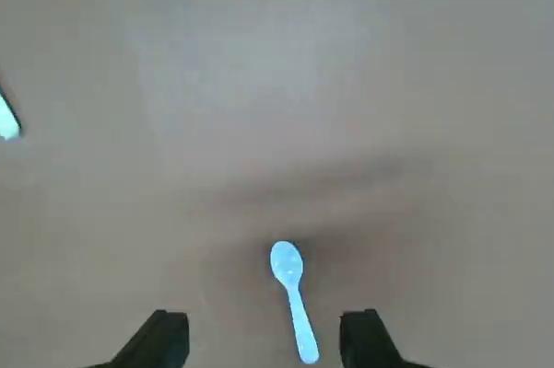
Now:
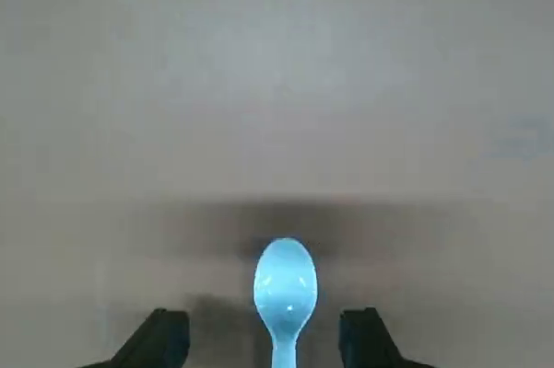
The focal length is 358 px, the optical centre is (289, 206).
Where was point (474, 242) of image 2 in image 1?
[370, 223]
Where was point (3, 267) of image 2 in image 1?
[152, 287]
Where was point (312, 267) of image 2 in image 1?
[296, 253]
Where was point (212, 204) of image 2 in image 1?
[242, 235]
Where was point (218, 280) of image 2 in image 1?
[254, 269]
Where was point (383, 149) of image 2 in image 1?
[315, 191]
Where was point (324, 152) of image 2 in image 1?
[288, 199]
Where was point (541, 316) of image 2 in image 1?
[413, 250]
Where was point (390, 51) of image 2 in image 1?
[306, 147]
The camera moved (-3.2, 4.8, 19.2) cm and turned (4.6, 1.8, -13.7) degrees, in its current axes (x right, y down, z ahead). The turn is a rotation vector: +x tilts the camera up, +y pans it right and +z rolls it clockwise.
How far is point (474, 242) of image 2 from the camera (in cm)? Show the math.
In image 1: (370, 223)
Lens distortion: small
With the camera's turn undone = (370, 223) rotated by (-4.6, -1.8, 13.7) degrees = (349, 269)
Shift in x = 349 - 474 = -125 px
Pixels from centre = 349 - 289 = 60 px
Depth = (focal length * move right - pixels from centre * move ahead) / shift = (358 * (-3.2) - 60 * 19.2) / (-125) = (-1145.6 - 1152) / (-125) = -2297.6 / (-125) = 18.4 cm
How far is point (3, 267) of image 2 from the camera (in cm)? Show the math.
In image 1: (152, 287)
Lens distortion: small
With the camera's turn undone = (152, 287) rotated by (-4.6, -1.8, 13.7) degrees = (117, 281)
Shift in x = 117 - 3 = 114 px
Pixels from centre = 117 - 289 = -172 px
Depth = (focal length * move right - pixels from centre * move ahead) / shift = (358 * (-3.2) - (-172) * 19.2) / 114 = (-1145.6 - (-3302.4)) / 114 = 2156.8 / 114 = 18.9 cm
